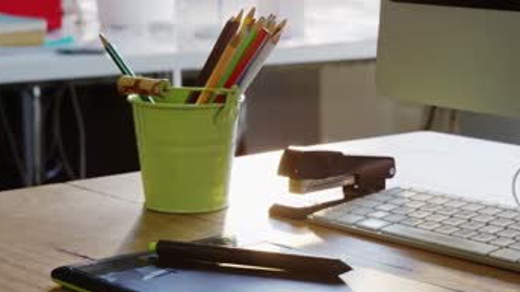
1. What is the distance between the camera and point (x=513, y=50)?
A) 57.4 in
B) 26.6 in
A)
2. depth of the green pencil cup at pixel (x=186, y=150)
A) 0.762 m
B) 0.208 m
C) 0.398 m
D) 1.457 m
D)
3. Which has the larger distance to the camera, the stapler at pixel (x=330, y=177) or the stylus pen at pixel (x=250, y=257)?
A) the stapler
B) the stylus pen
A)
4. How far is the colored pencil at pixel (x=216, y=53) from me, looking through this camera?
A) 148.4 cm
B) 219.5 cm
A)
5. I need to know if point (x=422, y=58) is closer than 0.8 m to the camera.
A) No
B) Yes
A)
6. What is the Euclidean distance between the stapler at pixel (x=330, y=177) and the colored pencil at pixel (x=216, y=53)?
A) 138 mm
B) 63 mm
A)
